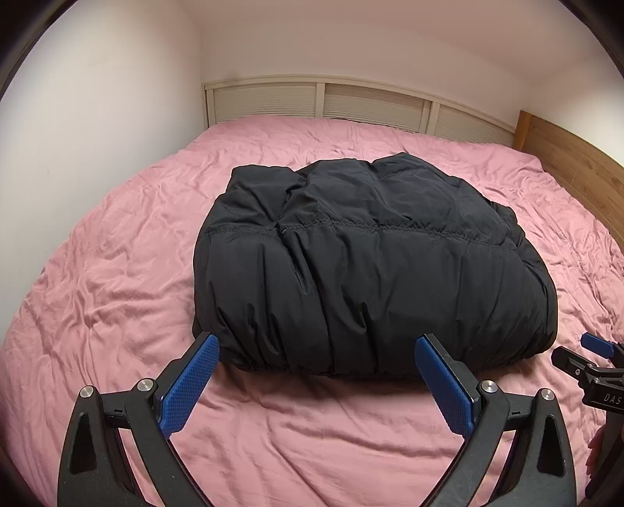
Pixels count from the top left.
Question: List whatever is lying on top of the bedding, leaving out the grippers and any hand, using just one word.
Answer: Jacket

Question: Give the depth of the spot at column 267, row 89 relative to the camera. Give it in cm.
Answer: 121.3 cm.

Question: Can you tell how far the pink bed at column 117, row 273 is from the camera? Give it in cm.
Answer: 31.8 cm.

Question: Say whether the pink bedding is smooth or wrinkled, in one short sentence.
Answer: The pink bedding is wrinkled.

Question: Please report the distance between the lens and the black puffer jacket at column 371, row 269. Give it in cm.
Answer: 20.8 cm.

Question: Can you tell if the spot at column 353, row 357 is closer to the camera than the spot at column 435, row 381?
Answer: Nope.

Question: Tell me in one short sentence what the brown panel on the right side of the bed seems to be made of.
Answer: The brown panel seems to be made of wood.

